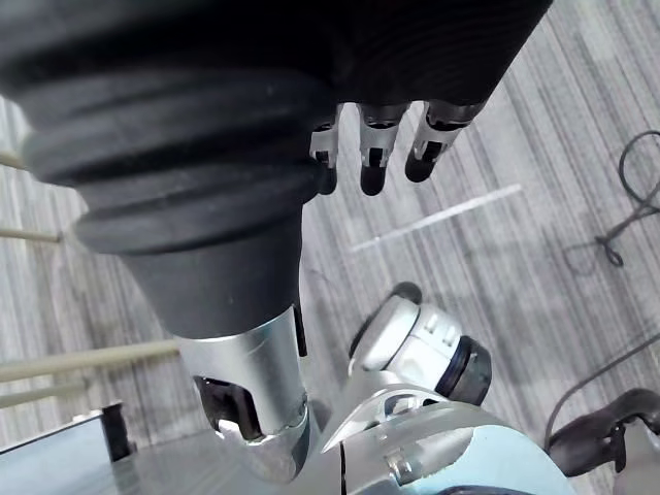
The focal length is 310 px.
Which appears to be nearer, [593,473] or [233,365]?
[233,365]

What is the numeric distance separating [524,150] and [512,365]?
38.4cm

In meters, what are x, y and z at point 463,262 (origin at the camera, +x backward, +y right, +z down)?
(-0.576, 0.265, 0.007)

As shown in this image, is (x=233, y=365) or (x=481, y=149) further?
(x=481, y=149)

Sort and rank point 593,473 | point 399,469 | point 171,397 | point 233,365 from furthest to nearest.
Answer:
point 171,397 > point 593,473 > point 399,469 > point 233,365

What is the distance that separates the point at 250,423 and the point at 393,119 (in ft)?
0.418

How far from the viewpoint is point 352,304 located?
2.092 feet

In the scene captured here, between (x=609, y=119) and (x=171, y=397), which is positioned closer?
(x=609, y=119)

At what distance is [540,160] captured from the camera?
54.8cm

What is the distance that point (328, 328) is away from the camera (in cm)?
65.1

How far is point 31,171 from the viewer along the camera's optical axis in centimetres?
5.2

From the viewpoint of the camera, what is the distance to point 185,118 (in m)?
0.045

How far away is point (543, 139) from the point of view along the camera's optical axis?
54.9 centimetres

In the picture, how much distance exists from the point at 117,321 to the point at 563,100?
1.090m

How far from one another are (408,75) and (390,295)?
56.4cm

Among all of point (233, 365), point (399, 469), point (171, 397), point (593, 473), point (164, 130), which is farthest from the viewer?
point (171, 397)

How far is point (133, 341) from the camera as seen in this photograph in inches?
31.03

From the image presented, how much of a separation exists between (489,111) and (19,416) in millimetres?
1519

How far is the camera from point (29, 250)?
93.2 centimetres

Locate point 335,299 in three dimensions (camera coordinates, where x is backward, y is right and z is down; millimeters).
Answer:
(-649, 31, 86)

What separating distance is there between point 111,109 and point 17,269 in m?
1.276

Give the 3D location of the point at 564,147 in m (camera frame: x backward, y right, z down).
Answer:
(-0.538, 0.425, -0.192)

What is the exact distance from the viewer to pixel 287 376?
0.075 metres
